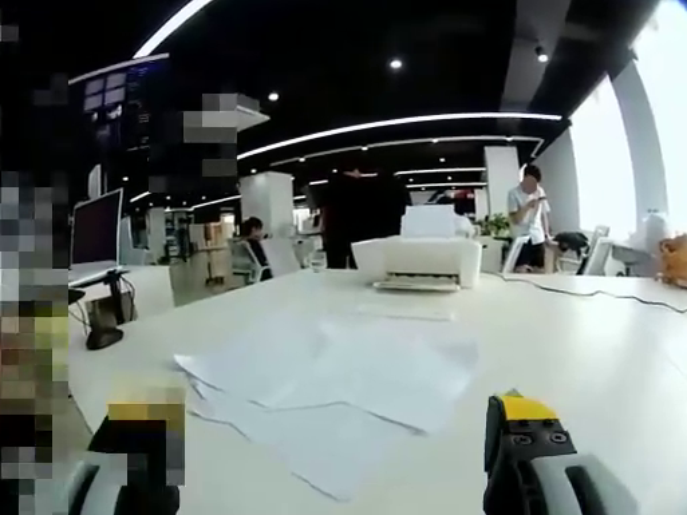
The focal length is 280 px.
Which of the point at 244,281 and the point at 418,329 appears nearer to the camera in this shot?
the point at 418,329

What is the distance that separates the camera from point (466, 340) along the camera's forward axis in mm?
446

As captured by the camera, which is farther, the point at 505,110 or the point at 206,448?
the point at 505,110

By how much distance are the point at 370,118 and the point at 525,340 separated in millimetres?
4526

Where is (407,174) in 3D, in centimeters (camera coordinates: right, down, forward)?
(139.0, -179.6, 580.7)

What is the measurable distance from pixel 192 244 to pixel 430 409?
5.55 metres

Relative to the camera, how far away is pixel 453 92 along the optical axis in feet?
10.81

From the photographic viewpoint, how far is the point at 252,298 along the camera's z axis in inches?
33.30

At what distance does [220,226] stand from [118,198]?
476.4 cm

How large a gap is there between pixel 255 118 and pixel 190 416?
3700 millimetres

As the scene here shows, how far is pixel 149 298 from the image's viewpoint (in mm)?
1783

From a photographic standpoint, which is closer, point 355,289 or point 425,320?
point 425,320

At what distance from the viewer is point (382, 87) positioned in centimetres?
329.4

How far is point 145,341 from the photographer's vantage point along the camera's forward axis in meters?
0.47

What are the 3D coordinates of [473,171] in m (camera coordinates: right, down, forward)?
(2.803, -1.867, 5.443)

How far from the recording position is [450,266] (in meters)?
0.86

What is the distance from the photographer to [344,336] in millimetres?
513
